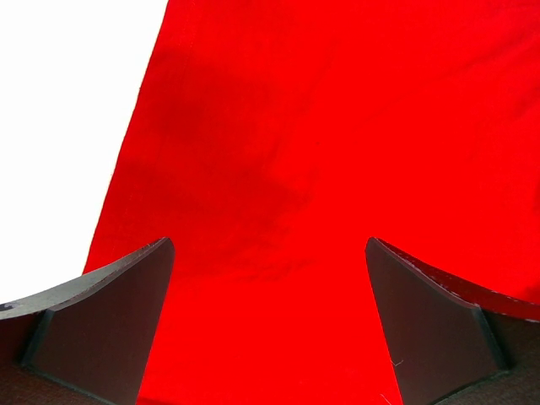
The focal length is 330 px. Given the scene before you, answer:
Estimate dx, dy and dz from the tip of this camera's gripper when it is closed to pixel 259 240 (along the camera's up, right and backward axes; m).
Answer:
(-0.004, -0.007, -0.073)

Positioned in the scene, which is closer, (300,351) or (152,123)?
(152,123)

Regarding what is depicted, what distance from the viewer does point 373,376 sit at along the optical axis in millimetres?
243

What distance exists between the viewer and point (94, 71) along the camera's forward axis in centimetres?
19.9

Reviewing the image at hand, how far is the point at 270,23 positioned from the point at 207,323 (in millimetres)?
201

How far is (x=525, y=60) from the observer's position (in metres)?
0.23

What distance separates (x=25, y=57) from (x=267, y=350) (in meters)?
0.24

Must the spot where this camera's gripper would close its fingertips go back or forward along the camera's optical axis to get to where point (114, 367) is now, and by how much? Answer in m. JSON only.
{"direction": "back", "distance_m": 0.054}

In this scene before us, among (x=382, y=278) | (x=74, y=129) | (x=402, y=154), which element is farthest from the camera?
(x=402, y=154)

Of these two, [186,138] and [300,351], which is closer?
[186,138]

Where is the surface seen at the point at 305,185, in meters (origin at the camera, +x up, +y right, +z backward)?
(0.015, 0.022, -0.223)

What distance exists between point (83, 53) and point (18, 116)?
0.177 ft

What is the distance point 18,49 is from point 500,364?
10.39 inches

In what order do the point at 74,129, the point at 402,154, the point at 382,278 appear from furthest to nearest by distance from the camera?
the point at 402,154 → the point at 74,129 → the point at 382,278

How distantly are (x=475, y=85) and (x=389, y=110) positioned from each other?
6.5 cm

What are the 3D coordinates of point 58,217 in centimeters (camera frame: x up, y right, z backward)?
(-0.6, -13.5, -20.7)

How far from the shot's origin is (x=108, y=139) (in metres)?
0.20

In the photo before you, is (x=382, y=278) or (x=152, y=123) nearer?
(x=382, y=278)

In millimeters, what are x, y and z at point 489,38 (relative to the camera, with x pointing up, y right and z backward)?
(116, 148, -223)

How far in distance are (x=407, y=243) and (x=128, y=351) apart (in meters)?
0.19

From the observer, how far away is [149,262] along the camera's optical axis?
12.2 centimetres

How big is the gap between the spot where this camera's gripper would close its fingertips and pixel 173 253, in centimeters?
4.4

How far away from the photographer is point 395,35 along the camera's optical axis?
218mm

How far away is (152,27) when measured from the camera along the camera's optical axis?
0.20 metres

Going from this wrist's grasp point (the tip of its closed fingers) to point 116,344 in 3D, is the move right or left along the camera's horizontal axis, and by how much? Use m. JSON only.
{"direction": "left", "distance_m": 0.044}

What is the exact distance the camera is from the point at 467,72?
0.23 meters

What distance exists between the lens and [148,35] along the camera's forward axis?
0.656ft
